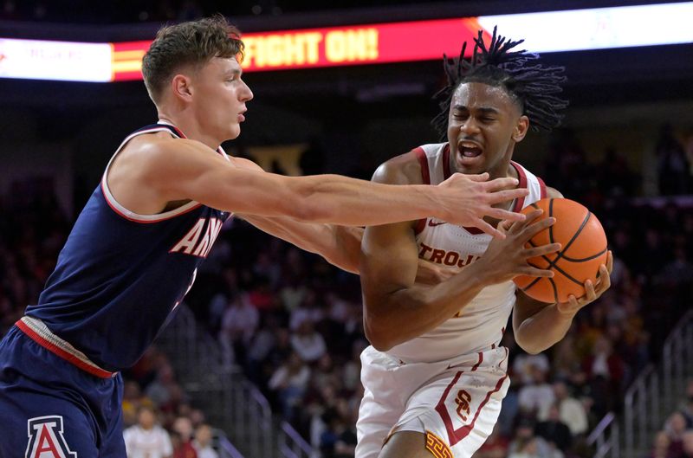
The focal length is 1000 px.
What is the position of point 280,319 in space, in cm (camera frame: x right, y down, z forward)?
(-97, 132, 1468)

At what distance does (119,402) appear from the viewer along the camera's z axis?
3656 mm

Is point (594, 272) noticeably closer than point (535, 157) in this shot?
Yes

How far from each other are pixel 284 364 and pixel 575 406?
4.04 metres

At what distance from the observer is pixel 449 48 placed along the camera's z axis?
12.9 meters

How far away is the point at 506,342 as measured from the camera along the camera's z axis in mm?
13008

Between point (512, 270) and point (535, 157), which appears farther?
point (535, 157)

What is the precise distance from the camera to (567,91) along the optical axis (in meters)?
15.8

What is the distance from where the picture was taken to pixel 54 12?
52.7 ft

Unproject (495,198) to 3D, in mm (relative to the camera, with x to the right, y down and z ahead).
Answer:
(508, -104, 3438)

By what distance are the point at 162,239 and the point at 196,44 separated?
763mm

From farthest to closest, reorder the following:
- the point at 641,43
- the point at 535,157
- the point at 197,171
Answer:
the point at 535,157
the point at 641,43
the point at 197,171

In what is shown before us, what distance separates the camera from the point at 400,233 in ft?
13.8

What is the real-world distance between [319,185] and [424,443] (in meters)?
1.28

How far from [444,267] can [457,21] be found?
8.86 m

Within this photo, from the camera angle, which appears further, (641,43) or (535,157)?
(535,157)

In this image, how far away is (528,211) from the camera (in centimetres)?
399

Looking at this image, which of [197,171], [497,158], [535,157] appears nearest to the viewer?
[197,171]

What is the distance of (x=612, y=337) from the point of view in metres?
12.9

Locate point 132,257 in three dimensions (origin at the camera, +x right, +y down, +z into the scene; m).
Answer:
(-0.74, 0.10, 3.49)

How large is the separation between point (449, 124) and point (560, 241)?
0.80 metres

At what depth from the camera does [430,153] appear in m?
4.48

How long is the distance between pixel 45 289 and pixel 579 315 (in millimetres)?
10816
